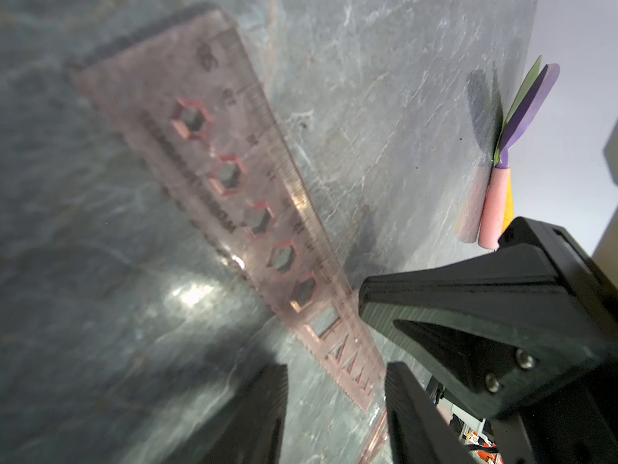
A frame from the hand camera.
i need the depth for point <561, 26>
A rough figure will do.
11 inches
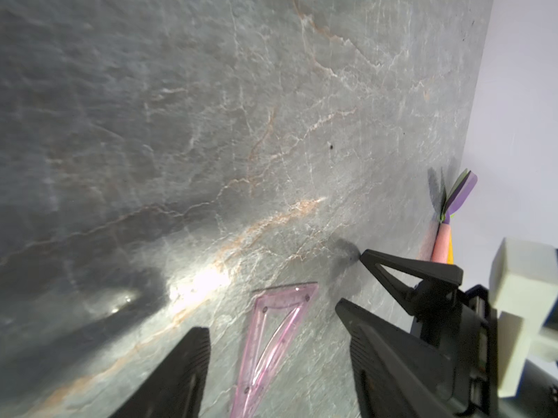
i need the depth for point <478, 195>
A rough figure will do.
21 inches
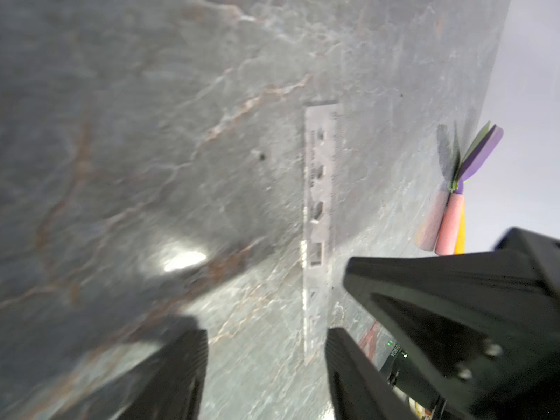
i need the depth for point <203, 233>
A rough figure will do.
3 inches
